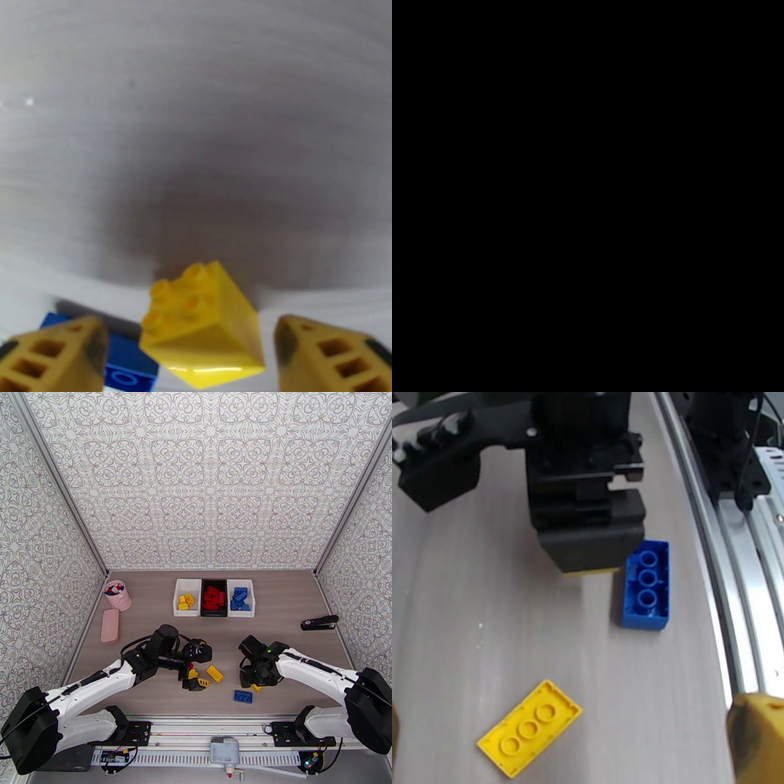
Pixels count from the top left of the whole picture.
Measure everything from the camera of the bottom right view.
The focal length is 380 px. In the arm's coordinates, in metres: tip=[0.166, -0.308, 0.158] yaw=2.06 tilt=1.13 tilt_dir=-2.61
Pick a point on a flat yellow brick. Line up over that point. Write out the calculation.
Flat yellow brick: pixel (531, 726)
Spot straight below the gripper: (578, 758)
Error right in the image ~ -0.029 m
Error up in the image ~ 0.021 m
Image right, in the arm's axes = (cos(yaw), sin(yaw)) = (cos(2.06), sin(2.06)) = (-0.470, 0.883)
Image up, in the arm's axes = (-sin(yaw), cos(yaw)) = (-0.883, -0.470)
Move = error right * image right + error up * image up = -0.029 * (-0.470, 0.883) + 0.021 * (-0.883, -0.470) = (-0.005, -0.035) m
Goal = tip + move = (0.166, -0.308) + (-0.005, -0.035) = (0.161, -0.343) m
Length of the move = sqrt((-0.005)**2 + (-0.035)**2) = 0.035 m
Lined up to begin with (within 0.02 m)? 0.035 >= 0.02, so no
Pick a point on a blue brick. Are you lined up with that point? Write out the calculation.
Blue brick: pixel (646, 584)
Spot straight below the gripper: (578, 758)
Error right in the image ~ 0.050 m
Error up in the image ~ 0.116 m
Image right, in the arm's axes = (cos(yaw), sin(yaw)) = (cos(2.06), sin(2.06)) = (-0.470, 0.883)
Image up, in the arm's axes = (-sin(yaw), cos(yaw)) = (-0.883, -0.470)
Move = error right * image right + error up * image up = 0.050 * (-0.470, 0.883) + 0.116 * (-0.883, -0.470) = (-0.126, -0.010) m
Goal = tip + move = (0.166, -0.308) + (-0.126, -0.010) = (0.040, -0.318) m
Length of the move = sqrt((-0.126)**2 + (-0.010)**2) = 0.126 m
Lined up (within 0.02 m)? 0.126 >= 0.02, so no
